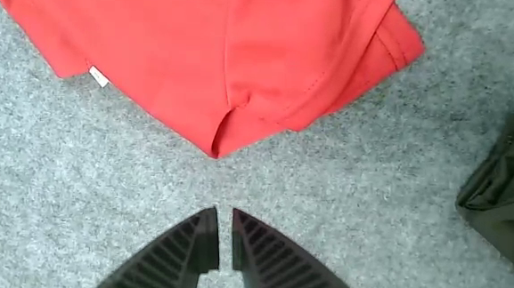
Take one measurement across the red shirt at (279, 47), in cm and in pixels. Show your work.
Real size ≈ 22.9 cm
Edge pixels: (36, 47), (423, 47)
Size in pixels = 423 - 36 = 387 px
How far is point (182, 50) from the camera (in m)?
0.210
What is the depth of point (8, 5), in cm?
25.1
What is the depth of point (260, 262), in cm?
10.5
